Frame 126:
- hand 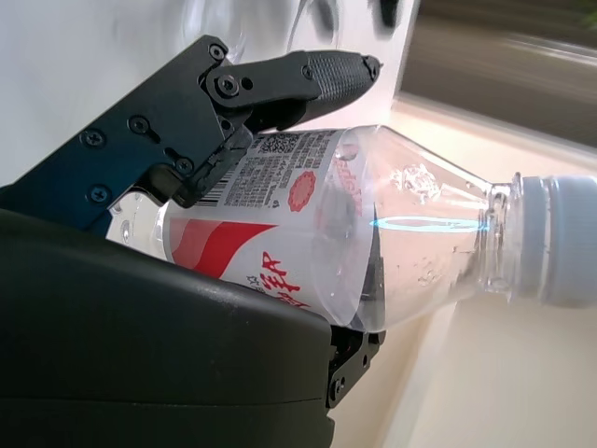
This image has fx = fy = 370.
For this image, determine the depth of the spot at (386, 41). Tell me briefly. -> Depth: 0.566 m.
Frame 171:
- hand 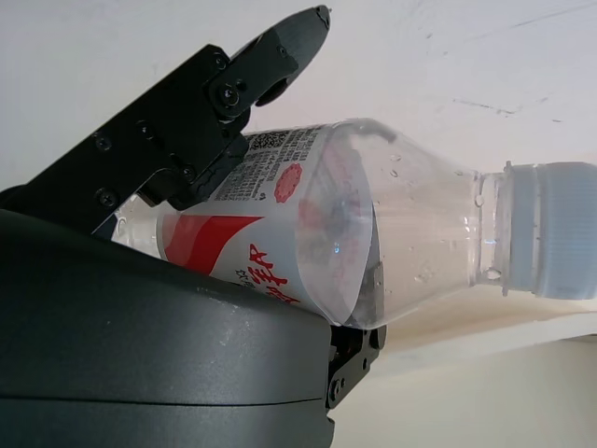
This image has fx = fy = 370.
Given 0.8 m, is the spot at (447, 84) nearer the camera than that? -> Yes
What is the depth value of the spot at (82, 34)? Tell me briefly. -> About 0.224 m.
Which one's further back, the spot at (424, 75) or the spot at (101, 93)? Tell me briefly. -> The spot at (424, 75) is the more distant one.
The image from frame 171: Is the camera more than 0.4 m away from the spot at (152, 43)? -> No
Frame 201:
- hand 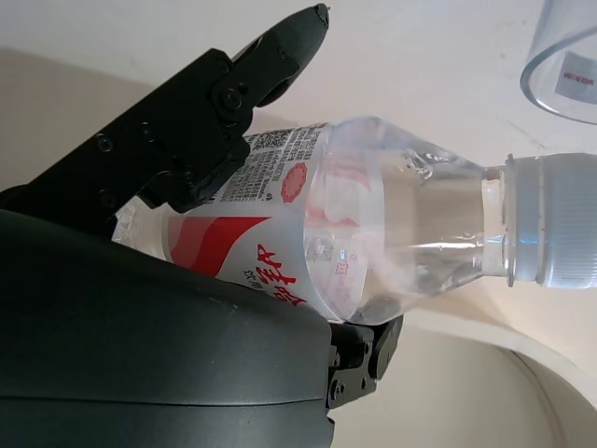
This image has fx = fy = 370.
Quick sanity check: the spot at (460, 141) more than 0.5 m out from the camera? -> No
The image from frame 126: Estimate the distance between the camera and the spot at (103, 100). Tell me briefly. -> Approximately 0.222 m.
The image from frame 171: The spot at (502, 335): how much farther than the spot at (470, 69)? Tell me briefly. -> Around 0.341 m deeper.
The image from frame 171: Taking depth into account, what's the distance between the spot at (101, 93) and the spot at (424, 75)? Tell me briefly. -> They're about 0.256 m apart.
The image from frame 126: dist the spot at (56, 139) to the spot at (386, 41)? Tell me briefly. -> Estimated: 0.507 m.
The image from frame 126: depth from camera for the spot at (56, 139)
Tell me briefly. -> Roughly 0.205 m.
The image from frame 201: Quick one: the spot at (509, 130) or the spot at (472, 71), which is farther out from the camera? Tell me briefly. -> The spot at (509, 130) is further.
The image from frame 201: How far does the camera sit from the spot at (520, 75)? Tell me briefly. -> Approximately 0.277 m.
